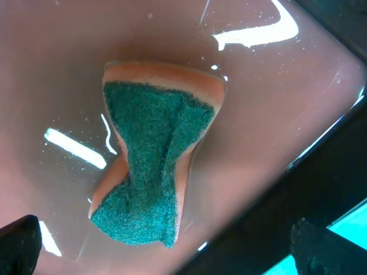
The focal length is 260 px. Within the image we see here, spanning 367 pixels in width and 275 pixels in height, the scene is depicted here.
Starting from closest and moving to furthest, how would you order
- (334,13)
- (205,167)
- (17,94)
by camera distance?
1. (334,13)
2. (17,94)
3. (205,167)

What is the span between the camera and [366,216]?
0.584ft

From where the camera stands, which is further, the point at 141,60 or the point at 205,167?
the point at 205,167

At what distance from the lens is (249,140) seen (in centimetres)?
14.4

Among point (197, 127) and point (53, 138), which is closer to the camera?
point (197, 127)

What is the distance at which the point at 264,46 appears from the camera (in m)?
0.120

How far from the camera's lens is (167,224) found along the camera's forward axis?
0.133 meters

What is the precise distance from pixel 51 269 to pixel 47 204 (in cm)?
6.7

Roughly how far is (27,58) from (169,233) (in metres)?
0.112

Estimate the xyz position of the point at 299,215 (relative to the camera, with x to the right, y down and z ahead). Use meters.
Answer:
(0.061, 0.041, 0.139)

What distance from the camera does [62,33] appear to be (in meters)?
0.112

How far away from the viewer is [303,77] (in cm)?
12.8

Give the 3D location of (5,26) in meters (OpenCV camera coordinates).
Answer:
(-0.078, -0.049, 0.108)

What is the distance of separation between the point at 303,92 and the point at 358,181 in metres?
0.048

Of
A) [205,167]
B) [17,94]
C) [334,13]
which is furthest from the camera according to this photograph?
[205,167]

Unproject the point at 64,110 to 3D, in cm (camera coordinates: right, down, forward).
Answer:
(-6.1, -1.4, 13.0)

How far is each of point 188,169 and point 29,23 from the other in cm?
10.3

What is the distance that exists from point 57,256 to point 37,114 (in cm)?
11.4

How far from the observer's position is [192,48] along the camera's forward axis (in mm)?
119

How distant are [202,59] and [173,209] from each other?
74mm

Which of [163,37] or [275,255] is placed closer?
[163,37]

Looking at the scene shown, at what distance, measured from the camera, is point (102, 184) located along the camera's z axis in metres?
0.146

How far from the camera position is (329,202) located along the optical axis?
13.0 cm
